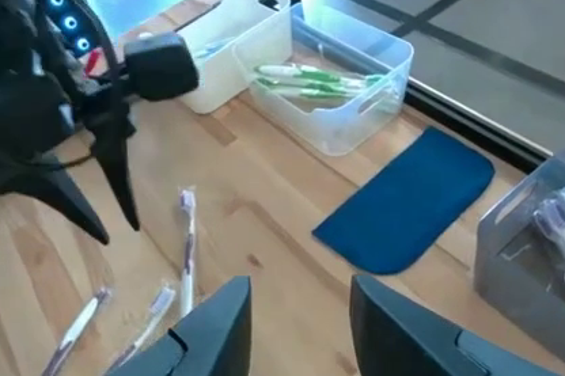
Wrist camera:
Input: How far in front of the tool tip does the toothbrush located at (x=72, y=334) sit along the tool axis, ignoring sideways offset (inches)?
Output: 11.3
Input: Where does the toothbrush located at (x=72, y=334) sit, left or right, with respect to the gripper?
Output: left
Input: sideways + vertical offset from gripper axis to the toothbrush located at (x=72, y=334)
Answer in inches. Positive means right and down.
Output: -8.3, 8.3
